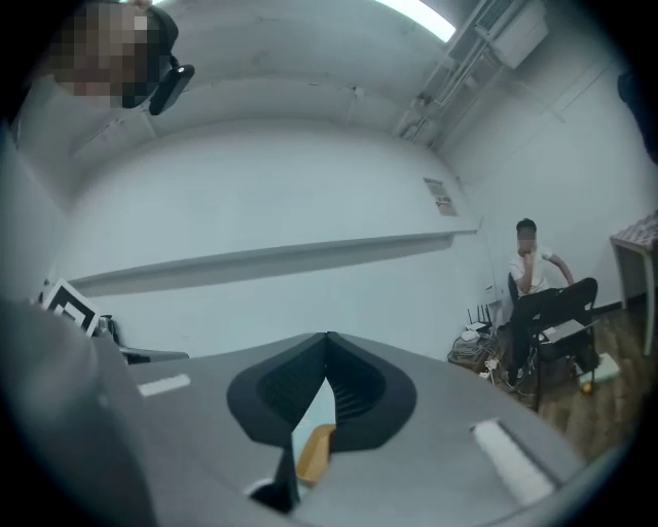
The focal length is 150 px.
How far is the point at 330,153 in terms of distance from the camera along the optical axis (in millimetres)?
1333

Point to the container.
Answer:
(313, 452)

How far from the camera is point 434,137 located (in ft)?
5.823

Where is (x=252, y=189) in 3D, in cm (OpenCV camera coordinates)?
(-59.2, -53.7, 104.8)

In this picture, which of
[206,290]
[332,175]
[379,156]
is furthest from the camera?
[379,156]

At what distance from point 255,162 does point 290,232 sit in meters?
0.752

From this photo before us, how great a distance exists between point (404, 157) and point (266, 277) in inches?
80.38

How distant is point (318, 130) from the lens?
141.6 cm

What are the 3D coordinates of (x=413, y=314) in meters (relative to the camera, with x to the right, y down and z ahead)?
(0.725, 0.468, 1.218)

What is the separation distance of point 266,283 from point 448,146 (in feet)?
10.078

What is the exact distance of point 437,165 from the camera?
1815mm

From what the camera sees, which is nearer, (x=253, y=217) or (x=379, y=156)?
(x=253, y=217)

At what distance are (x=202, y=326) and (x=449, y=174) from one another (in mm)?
3377

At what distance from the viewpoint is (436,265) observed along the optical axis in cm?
142.8

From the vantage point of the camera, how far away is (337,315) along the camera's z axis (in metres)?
1.087

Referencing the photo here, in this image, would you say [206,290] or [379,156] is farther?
[379,156]

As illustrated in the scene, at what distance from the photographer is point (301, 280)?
3.635ft

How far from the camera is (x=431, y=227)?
135.9 centimetres
